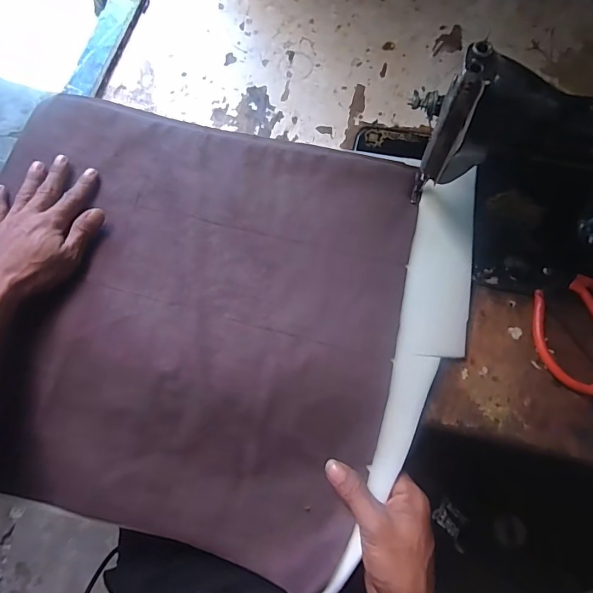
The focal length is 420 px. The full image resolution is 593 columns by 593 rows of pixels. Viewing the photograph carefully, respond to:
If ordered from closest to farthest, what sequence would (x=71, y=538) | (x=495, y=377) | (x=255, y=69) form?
1. (x=495, y=377)
2. (x=255, y=69)
3. (x=71, y=538)

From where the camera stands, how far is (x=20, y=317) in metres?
0.412

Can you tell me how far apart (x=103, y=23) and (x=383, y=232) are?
1.655 ft

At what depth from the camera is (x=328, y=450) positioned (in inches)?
16.25

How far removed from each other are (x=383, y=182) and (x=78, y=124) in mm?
381

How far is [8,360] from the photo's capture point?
16.01 inches

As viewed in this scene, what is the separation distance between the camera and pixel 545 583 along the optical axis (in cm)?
101.5

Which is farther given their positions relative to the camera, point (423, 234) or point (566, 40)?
point (566, 40)

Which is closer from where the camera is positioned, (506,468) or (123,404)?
(123,404)

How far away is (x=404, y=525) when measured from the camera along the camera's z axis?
0.373 m

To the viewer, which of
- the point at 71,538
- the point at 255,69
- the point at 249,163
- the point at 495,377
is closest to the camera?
the point at 495,377

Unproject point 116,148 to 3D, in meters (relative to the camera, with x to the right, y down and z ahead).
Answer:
(-0.223, -0.185, 0.503)

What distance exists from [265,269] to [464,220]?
0.729 ft

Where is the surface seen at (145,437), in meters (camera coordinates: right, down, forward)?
(-0.153, 0.141, 0.432)

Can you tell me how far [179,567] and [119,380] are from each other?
0.220 meters

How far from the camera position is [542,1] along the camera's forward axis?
1.734 feet

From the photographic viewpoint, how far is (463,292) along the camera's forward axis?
433 mm

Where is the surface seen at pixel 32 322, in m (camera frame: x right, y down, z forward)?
(-0.267, 0.024, 0.422)

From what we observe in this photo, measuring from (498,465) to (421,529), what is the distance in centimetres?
82.7

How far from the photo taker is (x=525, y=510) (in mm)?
1043

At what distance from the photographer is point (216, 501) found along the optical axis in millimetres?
429

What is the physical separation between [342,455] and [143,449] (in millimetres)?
199
